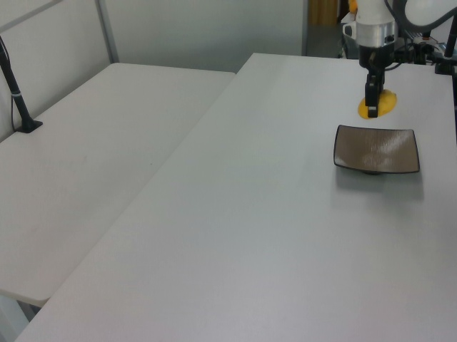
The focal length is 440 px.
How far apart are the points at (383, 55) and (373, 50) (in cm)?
3.3
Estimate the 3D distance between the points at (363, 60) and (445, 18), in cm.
20.6
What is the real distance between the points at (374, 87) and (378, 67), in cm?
4.6
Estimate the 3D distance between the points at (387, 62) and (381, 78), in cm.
4.2
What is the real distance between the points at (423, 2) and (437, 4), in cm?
2.4
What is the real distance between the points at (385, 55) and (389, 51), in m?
0.012
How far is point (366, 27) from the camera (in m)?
0.919
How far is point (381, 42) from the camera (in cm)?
92.7
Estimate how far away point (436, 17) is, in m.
0.788
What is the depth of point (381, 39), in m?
0.923
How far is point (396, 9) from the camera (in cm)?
81.5
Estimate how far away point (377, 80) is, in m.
0.982
